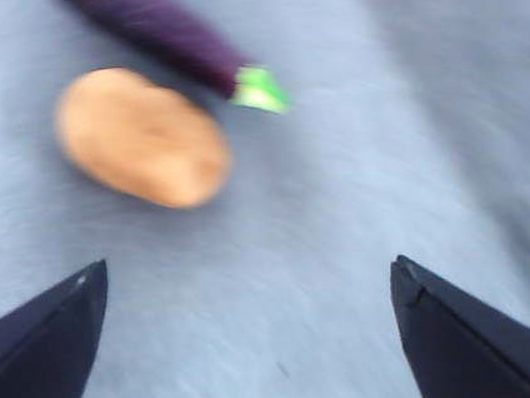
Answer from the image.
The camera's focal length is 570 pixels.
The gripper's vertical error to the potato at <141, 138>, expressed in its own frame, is 2.1 cm down.
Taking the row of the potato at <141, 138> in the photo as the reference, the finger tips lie below it.
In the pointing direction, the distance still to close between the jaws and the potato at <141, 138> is 16.9 cm.
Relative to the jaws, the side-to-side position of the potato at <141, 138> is 5.7 cm left.
